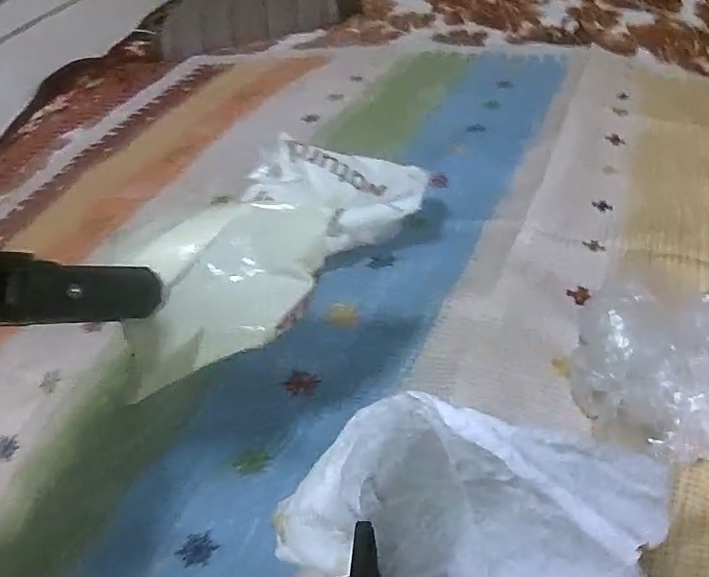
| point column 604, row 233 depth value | 0.41 m |
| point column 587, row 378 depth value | 0.30 m |
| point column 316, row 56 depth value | 0.86 m |
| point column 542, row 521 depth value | 0.13 m |
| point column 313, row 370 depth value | 0.36 m |
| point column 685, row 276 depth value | 0.36 m |
